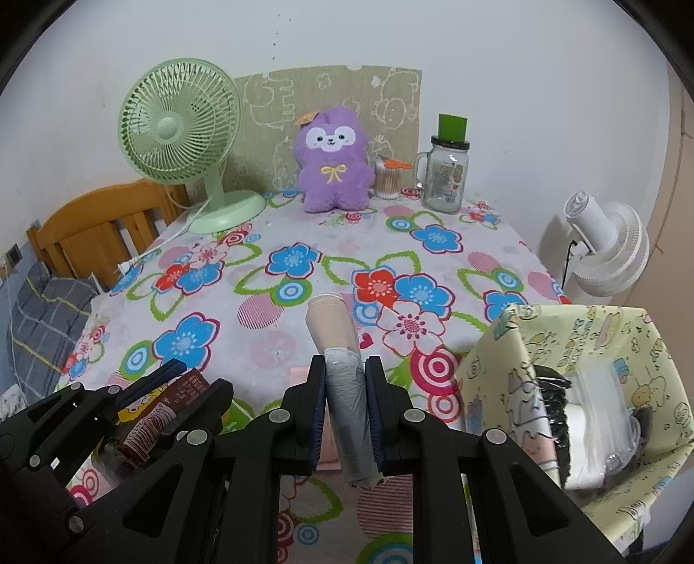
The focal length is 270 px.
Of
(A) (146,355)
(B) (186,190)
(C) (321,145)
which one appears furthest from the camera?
(B) (186,190)

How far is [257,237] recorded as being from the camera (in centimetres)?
40.8

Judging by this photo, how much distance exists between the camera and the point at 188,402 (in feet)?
0.33

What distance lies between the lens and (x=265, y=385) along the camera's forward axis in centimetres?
21.6

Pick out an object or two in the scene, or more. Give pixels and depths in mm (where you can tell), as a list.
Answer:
- yellow bin (577, 391)
- table (304, 208): 481 mm
- grey roll (347, 417): 103 mm

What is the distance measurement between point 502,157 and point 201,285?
67.9cm

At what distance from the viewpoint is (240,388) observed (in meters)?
0.21

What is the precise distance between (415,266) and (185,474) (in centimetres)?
32.8

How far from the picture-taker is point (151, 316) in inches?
10.96

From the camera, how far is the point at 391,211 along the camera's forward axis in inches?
18.10

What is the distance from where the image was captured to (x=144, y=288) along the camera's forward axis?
12.67 inches

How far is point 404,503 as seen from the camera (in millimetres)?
140

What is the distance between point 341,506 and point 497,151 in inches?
27.72

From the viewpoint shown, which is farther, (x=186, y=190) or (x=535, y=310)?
(x=186, y=190)

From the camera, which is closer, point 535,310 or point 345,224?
point 535,310

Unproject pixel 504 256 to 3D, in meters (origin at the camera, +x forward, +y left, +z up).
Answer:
(0.356, -0.245, 0.063)

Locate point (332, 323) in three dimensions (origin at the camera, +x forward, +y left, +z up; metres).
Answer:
(0.128, 0.006, -0.013)

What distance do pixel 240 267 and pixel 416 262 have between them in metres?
0.24
